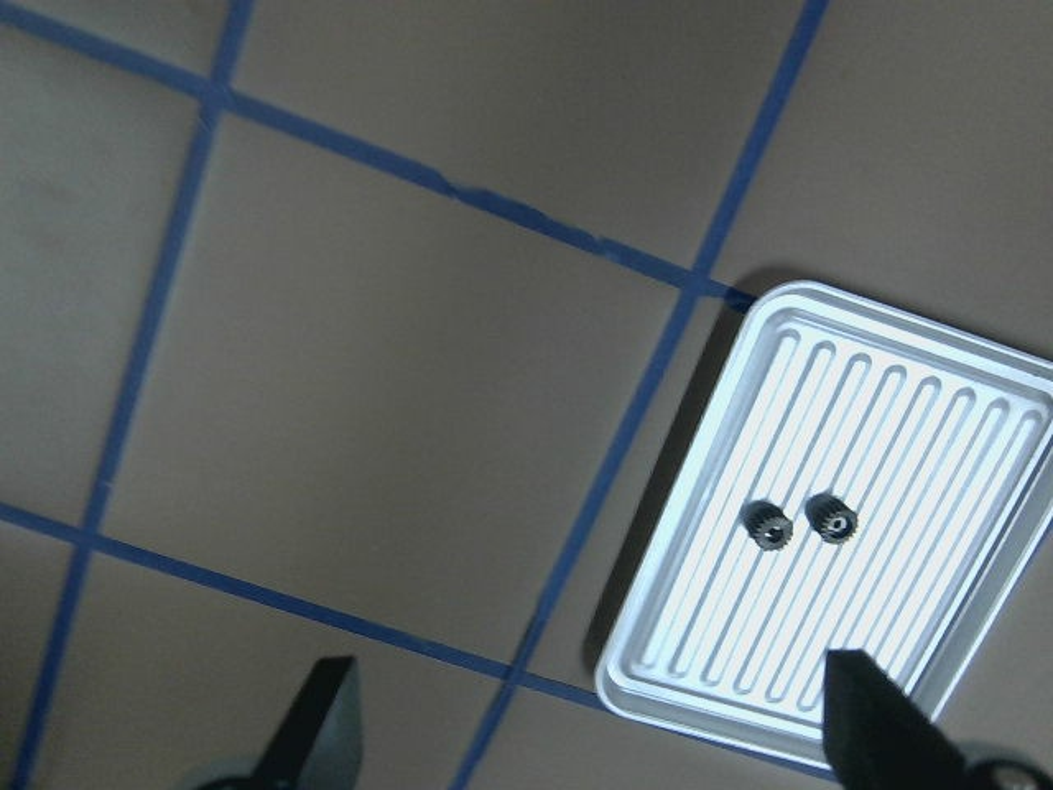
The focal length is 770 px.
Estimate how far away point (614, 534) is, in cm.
41.2
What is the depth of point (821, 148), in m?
0.358
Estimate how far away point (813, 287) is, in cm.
36.7
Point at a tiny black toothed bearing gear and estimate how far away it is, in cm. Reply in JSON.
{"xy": [769, 527], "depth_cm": 39.8}
